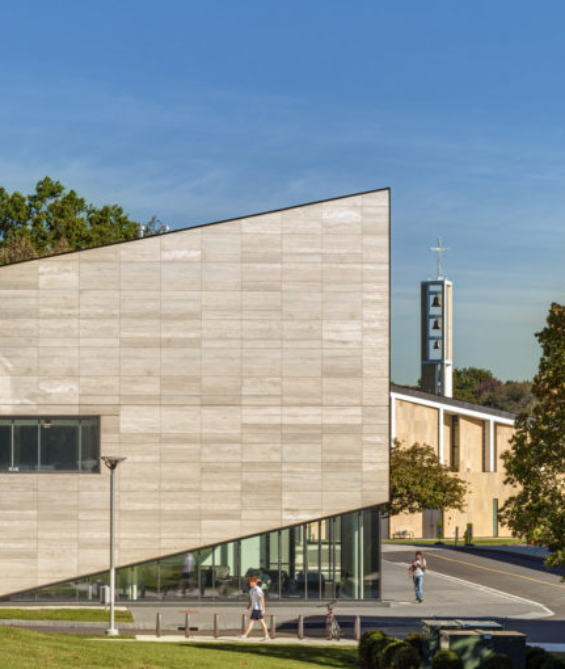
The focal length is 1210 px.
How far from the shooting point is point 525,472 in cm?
3243

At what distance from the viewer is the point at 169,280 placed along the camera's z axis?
169 ft

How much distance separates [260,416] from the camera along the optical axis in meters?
51.4

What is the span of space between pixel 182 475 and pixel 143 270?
8.77m

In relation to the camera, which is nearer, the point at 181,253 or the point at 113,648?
the point at 113,648

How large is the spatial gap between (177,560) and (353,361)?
1126 cm

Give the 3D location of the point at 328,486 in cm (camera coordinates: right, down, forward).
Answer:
(195, 642, 5127)

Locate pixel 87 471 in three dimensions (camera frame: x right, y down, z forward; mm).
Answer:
(-8149, 5713, 50401)

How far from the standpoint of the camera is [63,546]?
49767mm

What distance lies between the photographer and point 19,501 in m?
49.9

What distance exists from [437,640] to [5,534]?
79.2 feet

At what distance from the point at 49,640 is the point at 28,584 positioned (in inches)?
952

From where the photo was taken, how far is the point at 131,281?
51269mm

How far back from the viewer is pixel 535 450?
3265 cm

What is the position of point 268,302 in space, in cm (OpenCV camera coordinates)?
(-61, -135, 5161)

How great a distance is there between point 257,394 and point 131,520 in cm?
747

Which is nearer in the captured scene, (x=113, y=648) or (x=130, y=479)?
(x=113, y=648)

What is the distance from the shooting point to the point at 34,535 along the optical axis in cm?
4976

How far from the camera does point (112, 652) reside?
24861mm

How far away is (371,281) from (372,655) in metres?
23.2
